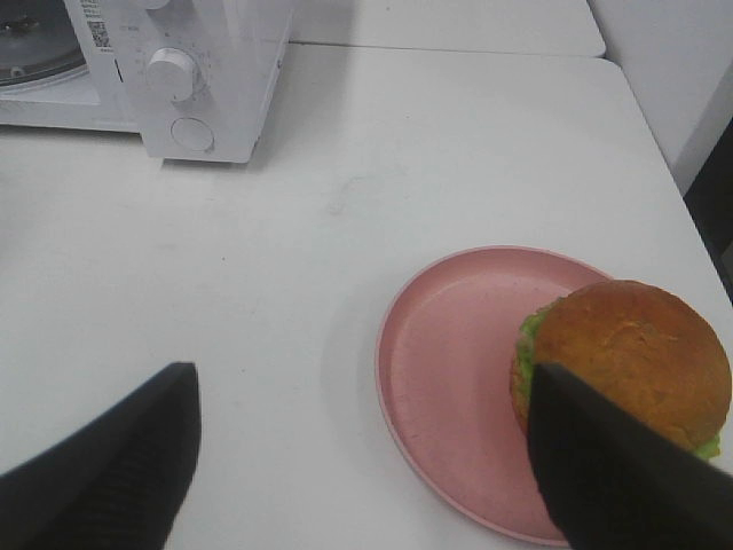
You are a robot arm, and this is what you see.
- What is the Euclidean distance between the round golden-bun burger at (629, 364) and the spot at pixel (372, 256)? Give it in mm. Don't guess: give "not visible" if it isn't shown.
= 238
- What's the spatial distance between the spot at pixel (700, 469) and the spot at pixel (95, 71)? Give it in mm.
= 496
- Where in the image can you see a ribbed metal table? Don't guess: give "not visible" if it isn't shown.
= not visible
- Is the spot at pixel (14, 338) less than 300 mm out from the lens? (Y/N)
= N
